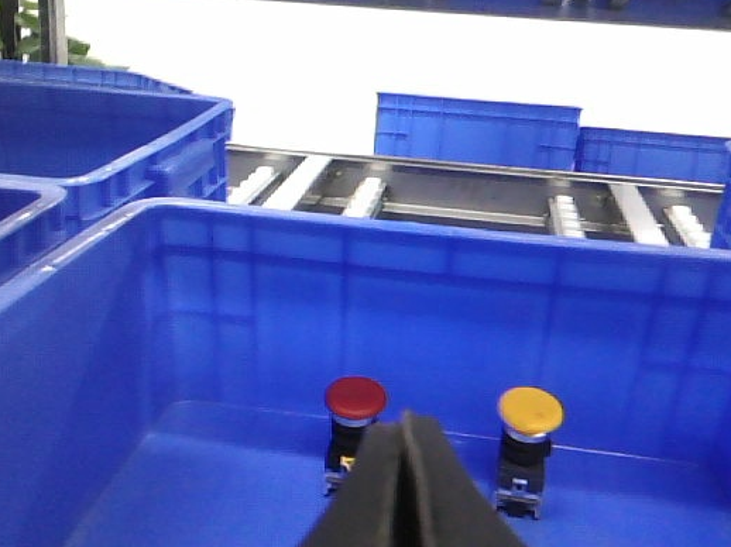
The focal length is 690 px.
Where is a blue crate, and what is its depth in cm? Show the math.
Position in the image: (464, 130)
Edges: (377, 124), (576, 139)
Apparent size = √((576 − 377)² + (139 − 124)²) = 200 px
True size ≈ 37.6 cm
Distance from the camera = focal length × true size / apparent size = 690 × 37.6 / 200 = 129.7 cm
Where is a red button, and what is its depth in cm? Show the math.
Position in the image: (357, 398)
Edges: (326, 398), (385, 398)
Apparent size = 385 − 326 = 59 px
True size ≈ 3.6 cm
Distance from the camera = focal length × true size / apparent size = 690 × 3.6 / 59 = 42.1 cm
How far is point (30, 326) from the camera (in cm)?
34.0
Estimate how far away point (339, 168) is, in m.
1.050
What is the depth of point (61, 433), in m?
0.377
